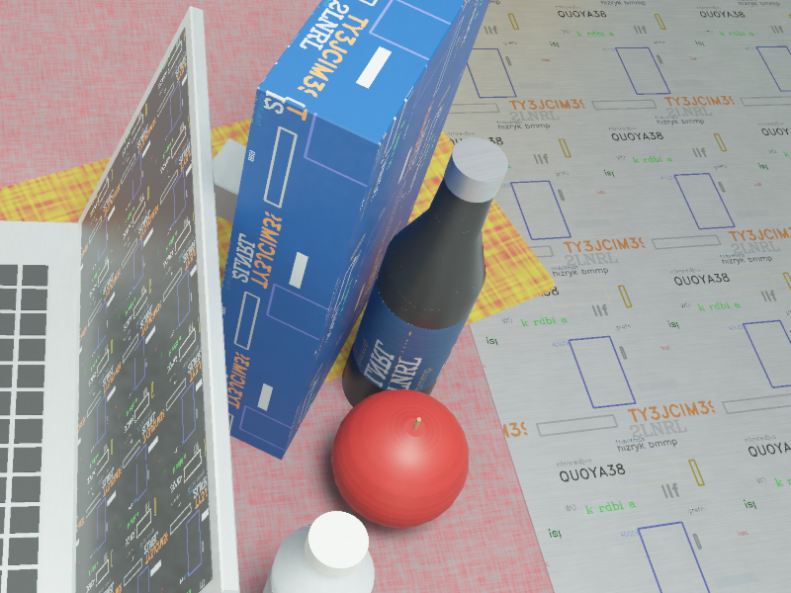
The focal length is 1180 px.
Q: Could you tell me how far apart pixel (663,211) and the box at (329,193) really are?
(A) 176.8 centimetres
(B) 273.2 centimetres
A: (A)
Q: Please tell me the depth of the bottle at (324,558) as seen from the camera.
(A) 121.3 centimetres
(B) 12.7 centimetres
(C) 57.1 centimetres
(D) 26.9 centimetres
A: (C)
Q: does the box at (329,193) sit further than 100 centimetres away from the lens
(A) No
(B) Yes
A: (A)
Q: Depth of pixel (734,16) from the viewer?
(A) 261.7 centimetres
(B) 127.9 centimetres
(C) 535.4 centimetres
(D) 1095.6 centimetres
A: (A)
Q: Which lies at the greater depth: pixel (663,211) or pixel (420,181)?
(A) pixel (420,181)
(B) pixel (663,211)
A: (B)
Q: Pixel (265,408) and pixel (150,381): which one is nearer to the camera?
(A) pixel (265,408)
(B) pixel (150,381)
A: (B)
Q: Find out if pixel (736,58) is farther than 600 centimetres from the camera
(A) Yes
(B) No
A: (B)
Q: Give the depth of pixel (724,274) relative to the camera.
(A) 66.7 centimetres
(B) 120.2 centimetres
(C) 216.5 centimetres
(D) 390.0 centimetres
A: (C)
